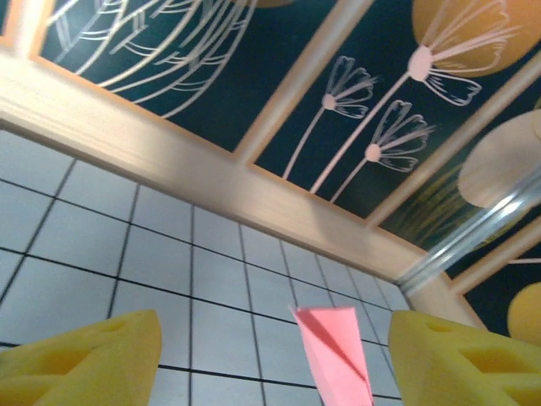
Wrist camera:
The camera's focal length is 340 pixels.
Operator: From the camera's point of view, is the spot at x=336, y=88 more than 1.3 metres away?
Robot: No
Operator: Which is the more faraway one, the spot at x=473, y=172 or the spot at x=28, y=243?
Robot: The spot at x=473, y=172
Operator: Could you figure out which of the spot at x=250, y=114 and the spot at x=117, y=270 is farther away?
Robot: The spot at x=250, y=114
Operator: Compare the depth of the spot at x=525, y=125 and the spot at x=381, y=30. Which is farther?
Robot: The spot at x=525, y=125
